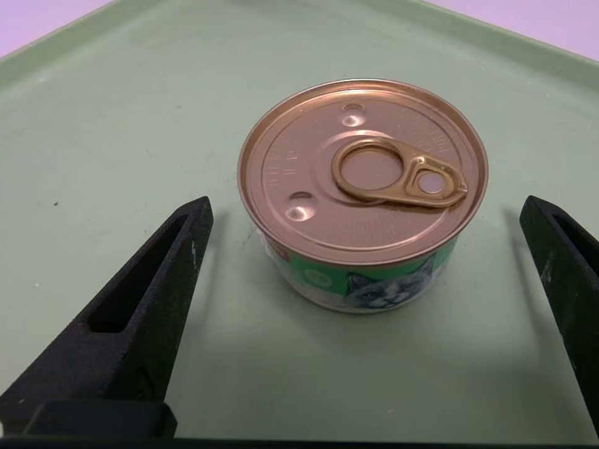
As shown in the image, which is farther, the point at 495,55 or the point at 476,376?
the point at 495,55

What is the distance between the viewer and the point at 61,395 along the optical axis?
6.4 cm

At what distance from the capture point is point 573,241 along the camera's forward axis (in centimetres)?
9.4

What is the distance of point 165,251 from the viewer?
101 millimetres

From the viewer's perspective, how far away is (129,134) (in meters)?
0.181

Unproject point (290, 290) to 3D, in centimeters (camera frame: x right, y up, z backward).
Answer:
(-0.3, -2.1, -12.9)

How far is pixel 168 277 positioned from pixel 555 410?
0.337 feet

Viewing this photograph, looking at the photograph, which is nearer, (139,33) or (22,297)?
(22,297)

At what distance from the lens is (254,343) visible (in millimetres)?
121

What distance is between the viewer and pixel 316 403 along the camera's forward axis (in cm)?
10.9

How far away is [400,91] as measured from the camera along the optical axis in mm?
119

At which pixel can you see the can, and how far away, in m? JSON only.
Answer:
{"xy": [363, 186], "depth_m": 0.104}

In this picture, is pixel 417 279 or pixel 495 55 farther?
pixel 495 55

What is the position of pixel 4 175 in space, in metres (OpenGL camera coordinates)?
(-0.121, 0.020, -0.175)

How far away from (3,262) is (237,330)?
0.091m

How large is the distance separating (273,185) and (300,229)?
0.052 ft

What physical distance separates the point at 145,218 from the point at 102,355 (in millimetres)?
89

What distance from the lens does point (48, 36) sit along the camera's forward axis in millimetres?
214
